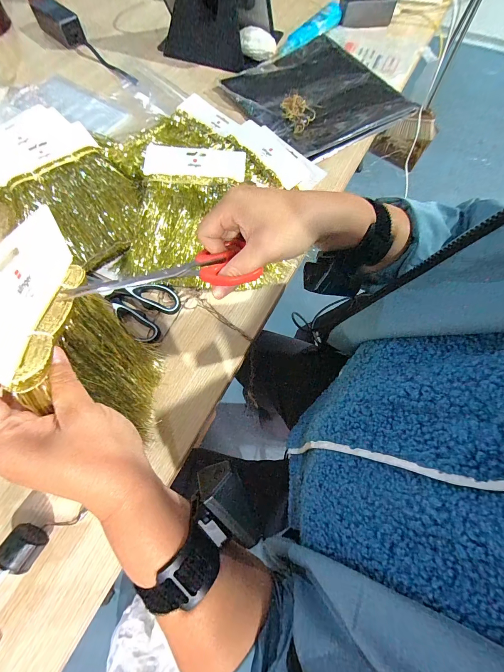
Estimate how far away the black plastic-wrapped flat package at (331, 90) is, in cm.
62.1
